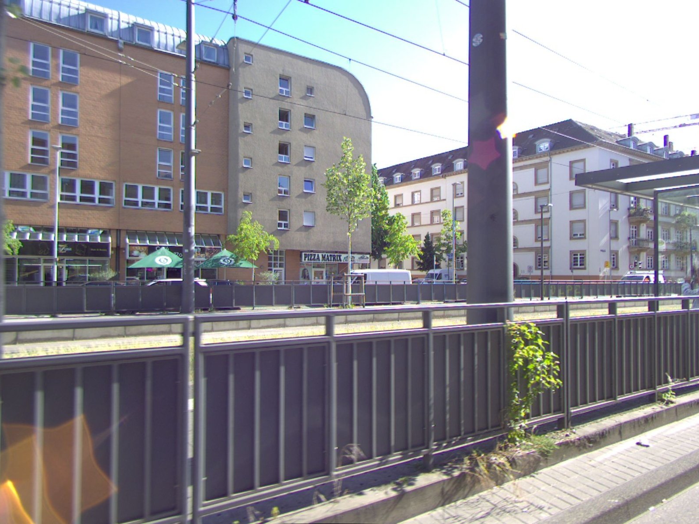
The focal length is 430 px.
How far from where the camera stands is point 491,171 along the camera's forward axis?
3.47 m

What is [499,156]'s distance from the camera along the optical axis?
350cm

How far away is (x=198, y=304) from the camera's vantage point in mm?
13518

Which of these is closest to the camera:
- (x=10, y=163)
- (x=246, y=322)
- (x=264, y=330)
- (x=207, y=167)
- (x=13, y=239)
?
(x=264, y=330)

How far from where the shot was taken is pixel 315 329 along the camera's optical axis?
10.5 meters

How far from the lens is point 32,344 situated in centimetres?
789

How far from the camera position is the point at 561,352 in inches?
135

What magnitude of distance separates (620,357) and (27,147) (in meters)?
33.7

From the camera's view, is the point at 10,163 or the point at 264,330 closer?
the point at 264,330

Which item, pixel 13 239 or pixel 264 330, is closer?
pixel 264 330

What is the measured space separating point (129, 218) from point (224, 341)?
25838mm

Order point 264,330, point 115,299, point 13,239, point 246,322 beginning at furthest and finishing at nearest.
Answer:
point 13,239 → point 115,299 → point 246,322 → point 264,330

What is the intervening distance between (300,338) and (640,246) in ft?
177

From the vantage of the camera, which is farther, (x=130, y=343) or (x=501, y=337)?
(x=130, y=343)

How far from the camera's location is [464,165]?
361 centimetres

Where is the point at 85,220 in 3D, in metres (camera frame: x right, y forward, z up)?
(-17.98, 28.49, 2.70)

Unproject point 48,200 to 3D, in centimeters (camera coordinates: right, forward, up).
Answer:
(-1978, 2740, 392)

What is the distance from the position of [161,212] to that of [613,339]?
3199 cm

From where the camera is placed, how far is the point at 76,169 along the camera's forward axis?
28244mm

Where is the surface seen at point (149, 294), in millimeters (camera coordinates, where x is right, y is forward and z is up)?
(-6085, 12764, -968)

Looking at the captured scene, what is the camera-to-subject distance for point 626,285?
26697 millimetres

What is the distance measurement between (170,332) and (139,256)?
18209mm

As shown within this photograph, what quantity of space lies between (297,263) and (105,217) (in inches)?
608
